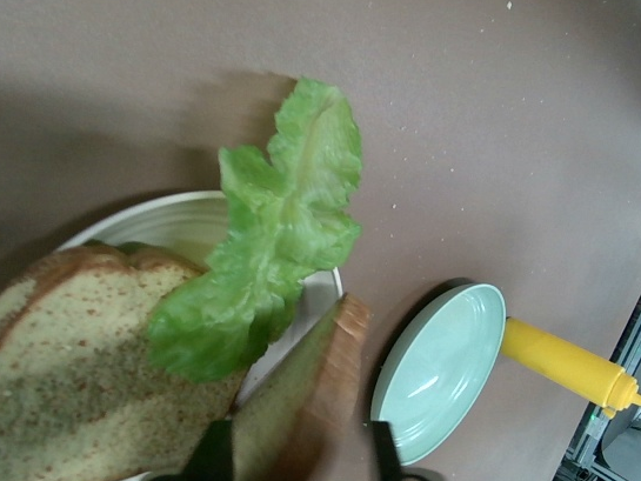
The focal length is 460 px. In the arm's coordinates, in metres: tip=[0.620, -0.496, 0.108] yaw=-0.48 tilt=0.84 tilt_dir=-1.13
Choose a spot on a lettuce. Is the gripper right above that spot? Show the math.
Lettuce: at (212, 328)
Going straight down, the gripper lands at: (267, 410)
Error right in the image ≈ 0.008 m (measured parallel to the ground, though from here the point appears left of the landing spot)
Error up in the image ≈ 0.004 m
Image right, in the arm's axes = (cos(yaw), sin(yaw)) = (cos(-0.48), sin(-0.48)) = (0.887, -0.462)
Image up, in the arm's axes = (-sin(yaw), cos(yaw)) = (0.462, 0.887)
Move = error right * image right + error up * image up = 0.008 * (0.887, -0.462) + 0.004 * (0.462, 0.887) = (0.009, 0.000) m
New position = tip + move = (0.620, -0.496) + (0.009, 0.000) = (0.629, -0.496) m
Length of the move = sqrt(0.009^2 + 0.000^2) = 0.009 m
Lined up (within 0.02 m)? 0.009 < 0.02, so yes
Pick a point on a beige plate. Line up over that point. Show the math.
Beige plate: at (186, 222)
Going straight down, the gripper lands at: (267, 410)
Error right in the image ≈ 0.017 m (measured parallel to the ground, though from here the point appears left of the landing spot)
Error up in the image ≈ 0.048 m
Image right, in the arm's axes = (cos(yaw), sin(yaw)) = (cos(-0.48), sin(-0.48)) = (0.887, -0.462)
Image up, in the arm's axes = (-sin(yaw), cos(yaw)) = (0.462, 0.887)
Move = error right * image right + error up * image up = 0.017 * (0.887, -0.462) + 0.048 * (0.462, 0.887) = (0.037, 0.035) m
New position = tip + move = (0.620, -0.496) + (0.037, 0.035) = (0.657, -0.461) m
Length of the move = sqrt(0.037^2 + 0.035^2) = 0.051 m
Lined up before moving (within 0.02 m)? 0.051 >= 0.02, so no
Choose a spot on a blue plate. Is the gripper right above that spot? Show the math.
Blue plate: at (441, 358)
Going straight down, the gripper lands at: (267, 410)
Error right in the image ≈ 0.262 m
Error up in the image ≈ -0.193 m (measured parallel to the ground, though from here the point appears above the landing spot)
Image right, in the arm's axes = (cos(yaw), sin(yaw)) = (cos(-0.48), sin(-0.48)) = (0.887, -0.462)
Image up, in the arm's axes = (-sin(yaw), cos(yaw)) = (0.462, 0.887)
Move = error right * image right + error up * image up = 0.262 * (0.887, -0.462) + (-0.193) * (0.462, 0.887) = (0.143, -0.292) m
New position = tip + move = (0.620, -0.496) + (0.143, -0.292) = (0.763, -0.788) m
Length of the move = sqrt(0.143^2 + (-0.292)^2) = 0.325 m
Lined up (within 0.02 m)? 0.325 >= 0.02, so no
